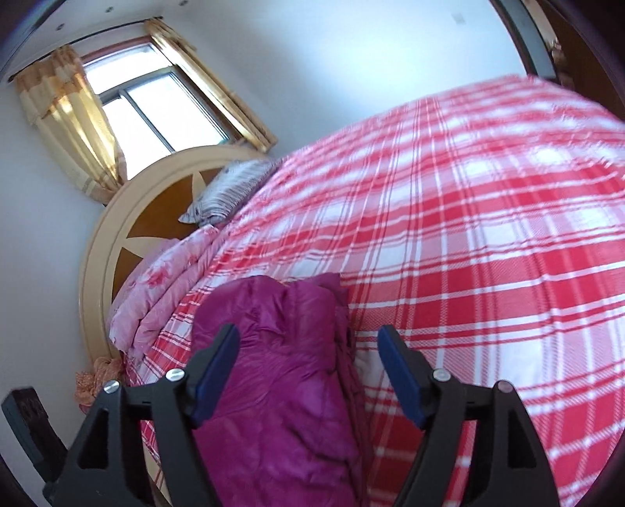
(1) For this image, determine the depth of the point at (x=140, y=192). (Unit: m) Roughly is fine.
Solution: 1.0
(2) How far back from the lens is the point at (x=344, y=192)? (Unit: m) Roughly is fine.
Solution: 0.6
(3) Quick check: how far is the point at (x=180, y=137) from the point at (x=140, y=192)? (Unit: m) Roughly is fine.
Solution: 0.7
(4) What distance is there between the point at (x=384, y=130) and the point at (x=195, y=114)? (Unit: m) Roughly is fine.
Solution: 1.6
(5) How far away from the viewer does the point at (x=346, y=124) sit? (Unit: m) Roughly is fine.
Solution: 2.0
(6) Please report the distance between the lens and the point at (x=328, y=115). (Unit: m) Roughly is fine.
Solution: 1.9
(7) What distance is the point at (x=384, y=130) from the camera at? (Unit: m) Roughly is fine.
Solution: 0.8
